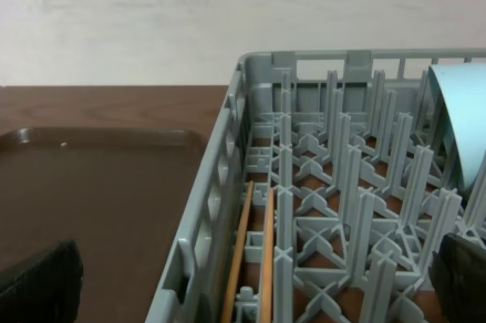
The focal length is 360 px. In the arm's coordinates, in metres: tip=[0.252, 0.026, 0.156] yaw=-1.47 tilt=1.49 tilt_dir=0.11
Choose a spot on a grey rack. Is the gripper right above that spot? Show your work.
Grey rack: pixel (231, 160)
Spot straight below the gripper: below the image
Offset right in the image: about -0.025 m
Offset up in the image: about 0.200 m
Image right, in the arm's axes = (cos(yaw), sin(yaw)) = (cos(-1.47), sin(-1.47)) = (0.101, -0.995)
Image up, in the arm's axes = (-sin(yaw), cos(yaw)) = (0.995, 0.101)
Move = offset right * image right + offset up * image up = -0.025 * (0.101, -0.995) + 0.200 * (0.995, 0.101) = (0.196, 0.045) m
Target = tip + move = (0.252, 0.026) + (0.196, 0.045) = (0.448, 0.071) m
Length of the move = sqrt(0.196^2 + 0.045^2) = 0.201 m
Lined up (within 0.02 m)? 0.201 >= 0.02, so no
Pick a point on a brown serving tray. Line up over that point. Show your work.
Brown serving tray: pixel (45, 194)
Spot straight below the gripper: below the image
Offset right in the image: about -0.234 m
Offset up in the image: about 0.238 m
Image right, in the arm's axes = (cos(yaw), sin(yaw)) = (cos(-1.47), sin(-1.47)) = (0.101, -0.995)
Image up, in the arm's axes = (-sin(yaw), cos(yaw)) = (0.995, 0.101)
Move = offset right * image right + offset up * image up = -0.234 * (0.101, -0.995) + 0.238 * (0.995, 0.101) = (0.213, 0.257) m
Target = tip + move = (0.252, 0.026) + (0.213, 0.257) = (0.465, 0.283) m
Length of the move = sqrt(0.213^2 + 0.257^2) = 0.334 m
Already lined up (within 0.02 m)? 0.334 >= 0.02, so no
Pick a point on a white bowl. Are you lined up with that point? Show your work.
White bowl: pixel (474, 115)
Spot straight below the gripper: below the image
Offset right in the image: about 0.171 m
Offset up in the image: about 0.188 m
Image right, in the arm's axes = (cos(yaw), sin(yaw)) = (cos(-1.47), sin(-1.47)) = (0.101, -0.995)
Image up, in the arm's axes = (-sin(yaw), cos(yaw)) = (0.995, 0.101)
Move = offset right * image right + offset up * image up = 0.171 * (0.101, -0.995) + 0.188 * (0.995, 0.101) = (0.204, -0.151) m
Target = tip + move = (0.252, 0.026) + (0.204, -0.151) = (0.456, -0.125) m
Length of the move = sqrt(0.204^2 + (-0.151)^2) = 0.254 m
Lined up (within 0.02 m)? 0.254 >= 0.02, so no
